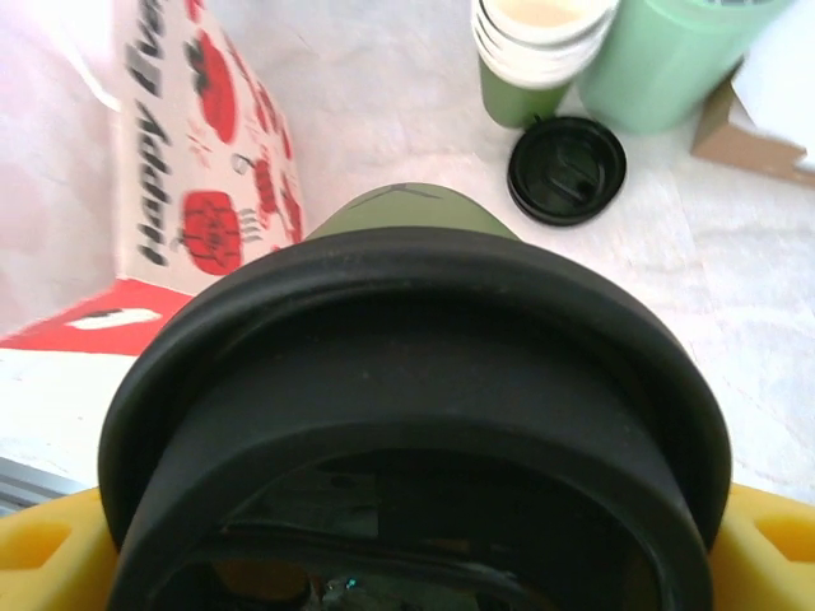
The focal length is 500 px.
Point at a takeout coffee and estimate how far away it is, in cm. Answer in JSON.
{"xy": [420, 383], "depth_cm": 5.1}
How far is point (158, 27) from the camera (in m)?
0.225
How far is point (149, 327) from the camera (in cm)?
25.9
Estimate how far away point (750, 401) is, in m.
0.392
